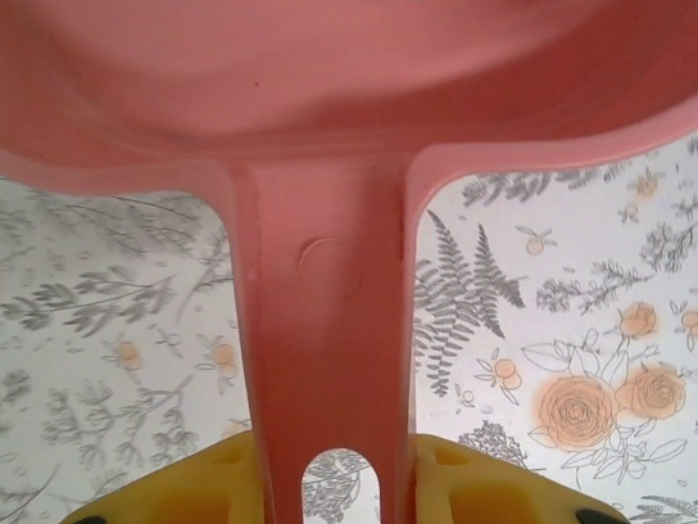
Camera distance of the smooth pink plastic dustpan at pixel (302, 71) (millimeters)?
99 mm
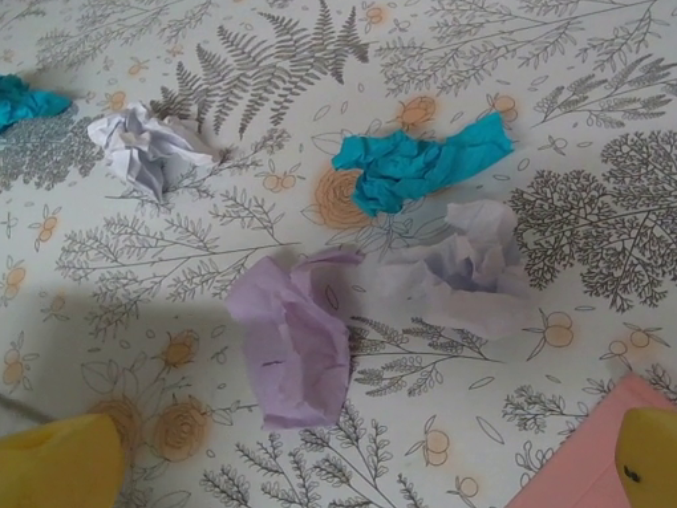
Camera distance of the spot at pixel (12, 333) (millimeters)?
305 mm
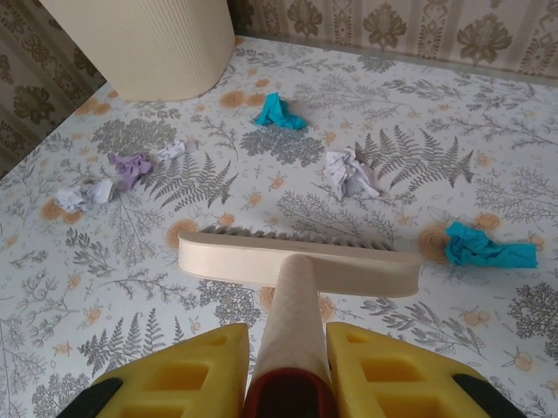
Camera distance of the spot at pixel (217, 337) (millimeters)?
81 mm
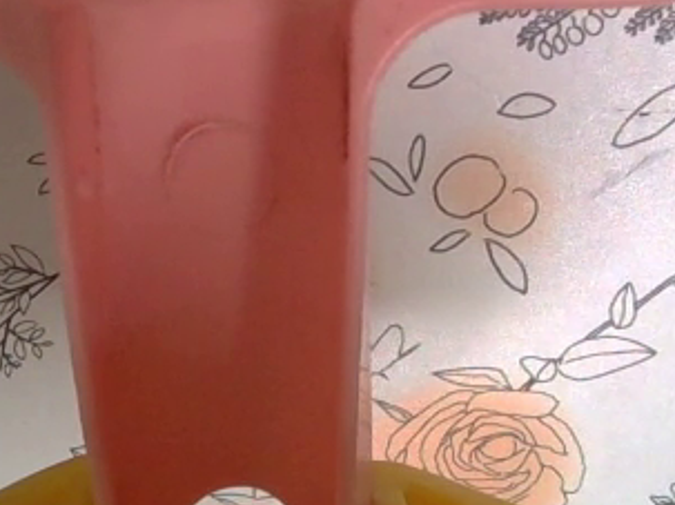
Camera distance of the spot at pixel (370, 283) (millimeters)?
116 mm
